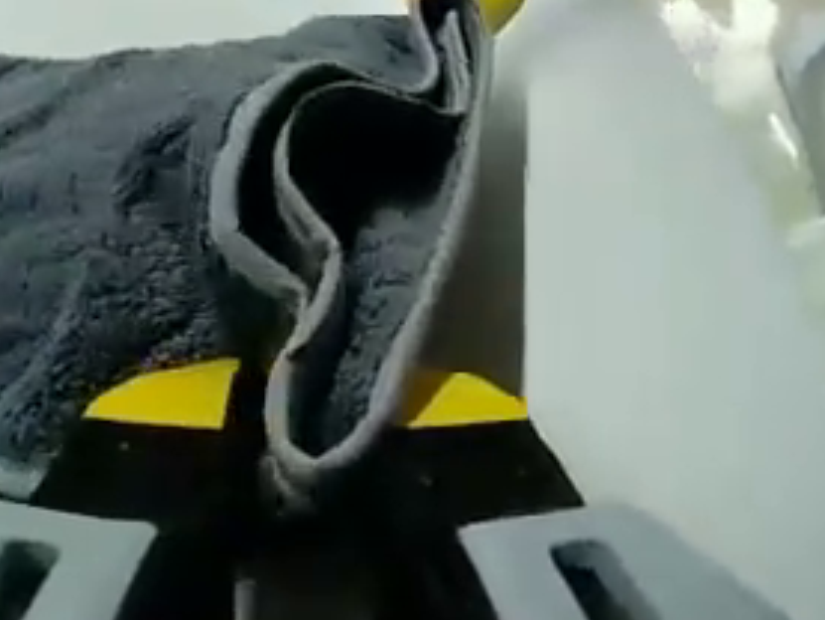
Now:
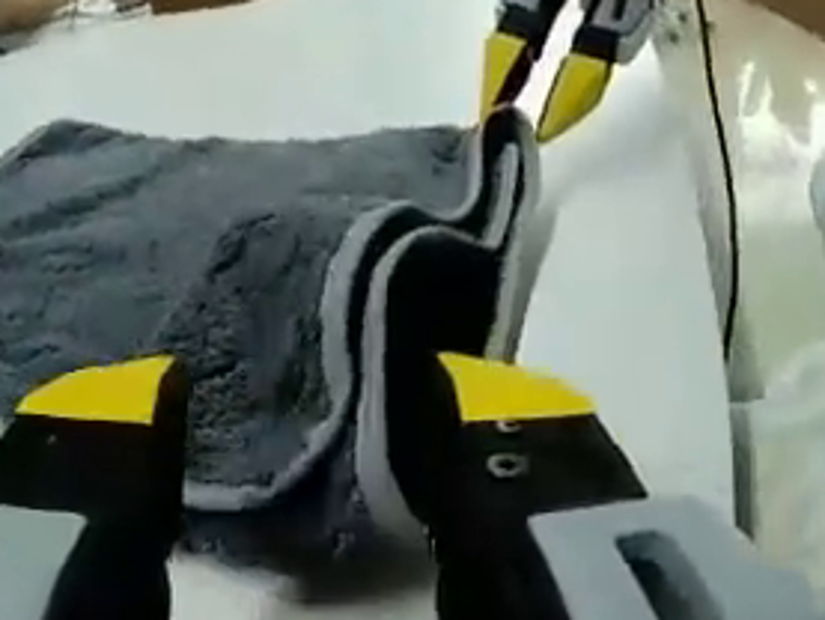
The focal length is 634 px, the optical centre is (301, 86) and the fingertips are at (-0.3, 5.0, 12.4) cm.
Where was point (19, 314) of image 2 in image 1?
out of view
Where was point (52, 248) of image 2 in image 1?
out of view
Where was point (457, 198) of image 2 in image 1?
[416, 77]
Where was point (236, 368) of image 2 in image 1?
[195, 322]
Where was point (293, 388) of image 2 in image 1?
[253, 329]
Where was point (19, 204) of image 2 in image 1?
out of view
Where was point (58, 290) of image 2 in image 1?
out of view
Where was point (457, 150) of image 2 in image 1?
[409, 38]
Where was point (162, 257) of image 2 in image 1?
[82, 194]
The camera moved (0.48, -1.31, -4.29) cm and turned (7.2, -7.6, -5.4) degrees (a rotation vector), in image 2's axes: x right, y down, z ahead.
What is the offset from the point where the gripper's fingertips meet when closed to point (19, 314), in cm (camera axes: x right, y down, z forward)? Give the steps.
Same point in image 1: out of view, so can't triangulate
Estimated depth ≈ 22.3 cm
Right of the camera ≈ -11.3 cm
Down from the camera ≈ 9.1 cm
Offset = (right, down, depth) - fingertips = (-11.3, 9.1, 22.3) - (-0.3, 5.0, 12.4) = (-11.0, 4.1, 9.9) cm
Between the fingers? no
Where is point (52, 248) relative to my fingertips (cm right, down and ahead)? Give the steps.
Same point in image 1: out of view, so can't triangulate
Estimated depth ≈ 27.0 cm
Right of the camera ≈ -11.5 cm
Down from the camera ≈ 7.5 cm
Offset = (right, down, depth) - fingertips = (-11.5, 7.5, 27.0) - (-0.3, 5.0, 12.4) = (-11.2, 2.5, 14.6) cm
Between the fingers? no
